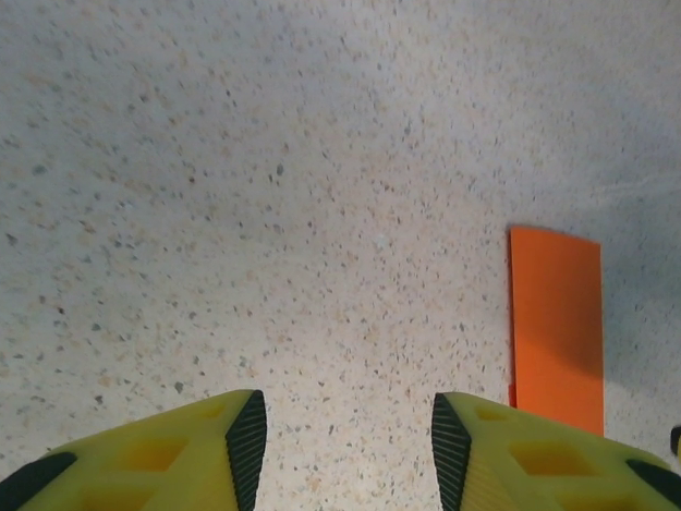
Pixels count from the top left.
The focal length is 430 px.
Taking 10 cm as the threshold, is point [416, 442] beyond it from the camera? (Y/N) Y.
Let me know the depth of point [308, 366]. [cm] About 19.7 cm.
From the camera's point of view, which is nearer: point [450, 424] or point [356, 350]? Point [450, 424].
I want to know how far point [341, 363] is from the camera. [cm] About 20.6 cm.
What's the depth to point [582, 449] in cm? About 6.5 cm.
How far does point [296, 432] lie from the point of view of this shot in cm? About 19.1 cm.
